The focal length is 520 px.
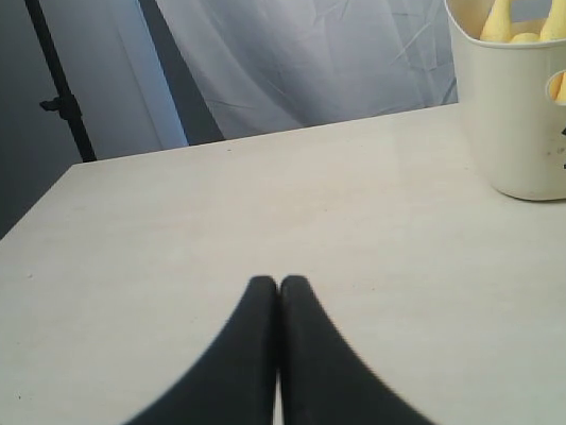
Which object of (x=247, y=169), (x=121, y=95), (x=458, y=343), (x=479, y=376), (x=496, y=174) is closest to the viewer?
(x=479, y=376)

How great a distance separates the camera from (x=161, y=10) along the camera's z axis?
0.872m

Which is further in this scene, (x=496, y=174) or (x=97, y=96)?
(x=97, y=96)

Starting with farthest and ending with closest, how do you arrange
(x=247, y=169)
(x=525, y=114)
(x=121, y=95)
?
(x=121, y=95) → (x=247, y=169) → (x=525, y=114)

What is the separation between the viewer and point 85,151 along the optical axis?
33.18 inches

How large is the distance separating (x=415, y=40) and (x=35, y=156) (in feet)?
3.005

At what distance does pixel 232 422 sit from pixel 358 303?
342mm

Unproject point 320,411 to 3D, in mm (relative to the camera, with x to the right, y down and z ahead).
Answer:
(5, 25, 69)

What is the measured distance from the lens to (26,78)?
3.592 feet

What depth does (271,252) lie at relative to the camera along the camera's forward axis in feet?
1.559

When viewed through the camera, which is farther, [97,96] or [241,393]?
[97,96]

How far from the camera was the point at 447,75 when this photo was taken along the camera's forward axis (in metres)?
0.774

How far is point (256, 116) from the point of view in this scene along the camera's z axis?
96.7 centimetres

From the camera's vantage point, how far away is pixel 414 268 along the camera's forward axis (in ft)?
1.373

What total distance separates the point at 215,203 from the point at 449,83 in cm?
42.7

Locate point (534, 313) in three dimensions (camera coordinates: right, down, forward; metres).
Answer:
(0.166, 0.066, 0.358)

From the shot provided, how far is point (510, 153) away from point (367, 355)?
0.689ft

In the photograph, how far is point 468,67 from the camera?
44.0 centimetres

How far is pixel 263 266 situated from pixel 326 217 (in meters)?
0.084

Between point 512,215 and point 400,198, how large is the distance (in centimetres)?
9.9

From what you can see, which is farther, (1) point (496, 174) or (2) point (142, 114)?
(2) point (142, 114)

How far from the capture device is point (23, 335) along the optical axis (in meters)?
0.453

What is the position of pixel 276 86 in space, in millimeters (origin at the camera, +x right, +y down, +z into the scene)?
(-11, -222, 907)
